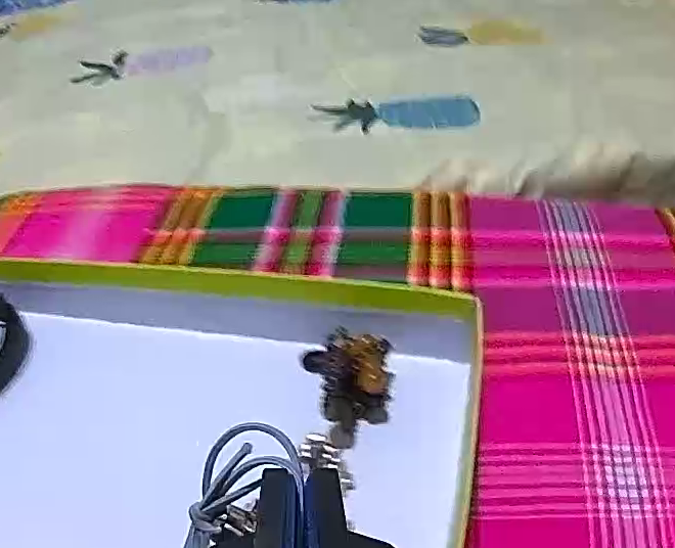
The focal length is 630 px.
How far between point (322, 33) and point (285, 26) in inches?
3.05

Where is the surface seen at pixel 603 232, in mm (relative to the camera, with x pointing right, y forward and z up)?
(142, 316, 24)

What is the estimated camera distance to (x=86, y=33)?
100.6 centimetres

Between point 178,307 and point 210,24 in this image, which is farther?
point 210,24

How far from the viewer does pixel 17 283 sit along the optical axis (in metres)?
0.287

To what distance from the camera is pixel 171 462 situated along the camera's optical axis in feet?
0.727

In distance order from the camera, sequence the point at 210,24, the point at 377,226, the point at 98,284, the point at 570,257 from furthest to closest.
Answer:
1. the point at 210,24
2. the point at 377,226
3. the point at 570,257
4. the point at 98,284

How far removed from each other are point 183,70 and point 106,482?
27.31 inches

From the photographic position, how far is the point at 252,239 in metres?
0.331

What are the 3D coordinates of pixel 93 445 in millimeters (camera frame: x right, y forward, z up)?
(-96, 229, -67)

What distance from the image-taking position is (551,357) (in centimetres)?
25.2

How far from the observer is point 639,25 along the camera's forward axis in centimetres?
90.6

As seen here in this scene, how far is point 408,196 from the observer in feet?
1.158

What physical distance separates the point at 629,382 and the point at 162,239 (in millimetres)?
247

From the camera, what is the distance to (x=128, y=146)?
2.003 feet

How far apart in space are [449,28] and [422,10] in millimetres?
110

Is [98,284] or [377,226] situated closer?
[98,284]

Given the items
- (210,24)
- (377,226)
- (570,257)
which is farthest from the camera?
(210,24)

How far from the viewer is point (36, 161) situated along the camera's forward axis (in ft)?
2.010

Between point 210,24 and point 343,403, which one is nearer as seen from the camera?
point 343,403

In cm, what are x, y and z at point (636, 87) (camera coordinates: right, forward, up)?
(36.2, 67.8, 23.0)

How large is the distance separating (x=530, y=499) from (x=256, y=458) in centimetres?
9.8

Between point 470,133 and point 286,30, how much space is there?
448 millimetres
